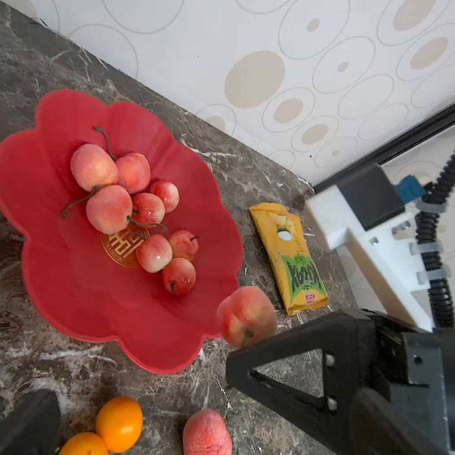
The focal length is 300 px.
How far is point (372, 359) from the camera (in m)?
0.156
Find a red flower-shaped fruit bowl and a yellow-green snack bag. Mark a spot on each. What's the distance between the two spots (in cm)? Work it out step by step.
Red flower-shaped fruit bowl: at (96, 296), depth ≈ 26.1 cm
Yellow-green snack bag: at (278, 225), depth ≈ 52.7 cm
Gap in the image plane ≈ 23.2 cm
Depth gap = 52.7 - 26.1 = 26.6 cm
Distance = sqrt(gap in the image plane^2 + depth gap^2) = sqrt(23.2^2 + 26.6^2) = 35.3 cm
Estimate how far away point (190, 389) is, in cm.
29.7
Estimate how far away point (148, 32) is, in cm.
40.9
